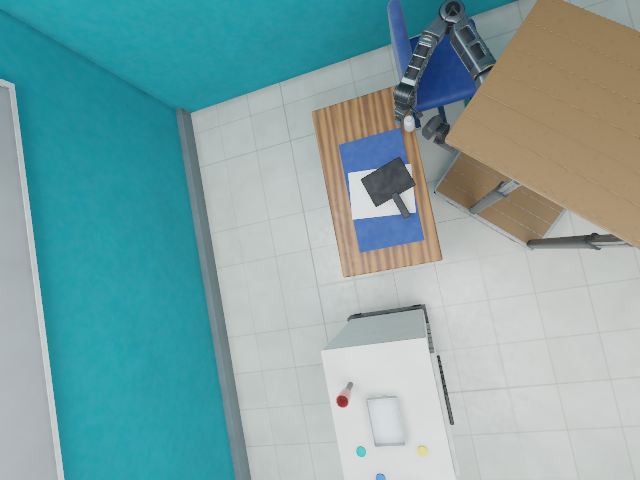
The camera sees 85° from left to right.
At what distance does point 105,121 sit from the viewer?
2233 millimetres

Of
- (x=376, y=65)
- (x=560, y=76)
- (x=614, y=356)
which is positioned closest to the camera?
(x=560, y=76)

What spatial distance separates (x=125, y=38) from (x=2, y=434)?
2.097 meters

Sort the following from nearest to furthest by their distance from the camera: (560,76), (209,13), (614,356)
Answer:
(560,76), (209,13), (614,356)

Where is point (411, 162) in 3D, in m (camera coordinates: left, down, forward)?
(-0.489, -0.414, 1.865)

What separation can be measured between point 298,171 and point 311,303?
1.064 meters

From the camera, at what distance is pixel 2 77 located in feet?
5.510

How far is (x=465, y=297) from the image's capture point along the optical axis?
2.464 m

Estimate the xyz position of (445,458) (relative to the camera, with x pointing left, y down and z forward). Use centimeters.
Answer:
(-57.3, 99.8, 159.4)

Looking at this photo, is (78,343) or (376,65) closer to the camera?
(78,343)

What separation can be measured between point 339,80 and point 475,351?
226.0 cm

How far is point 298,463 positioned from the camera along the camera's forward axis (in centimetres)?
276.2

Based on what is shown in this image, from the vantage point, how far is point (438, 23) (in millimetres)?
1407

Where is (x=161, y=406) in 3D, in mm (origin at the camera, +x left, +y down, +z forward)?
(1000, 1051, 2202)

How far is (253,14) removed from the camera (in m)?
2.089

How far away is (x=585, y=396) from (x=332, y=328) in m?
1.715

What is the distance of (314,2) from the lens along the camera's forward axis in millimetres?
2085

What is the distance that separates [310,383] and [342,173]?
5.614 ft

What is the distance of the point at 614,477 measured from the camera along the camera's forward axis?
220.6 cm

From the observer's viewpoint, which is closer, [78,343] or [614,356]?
[78,343]

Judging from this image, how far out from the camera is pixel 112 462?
1818mm

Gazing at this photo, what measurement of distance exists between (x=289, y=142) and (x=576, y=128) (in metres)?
2.061
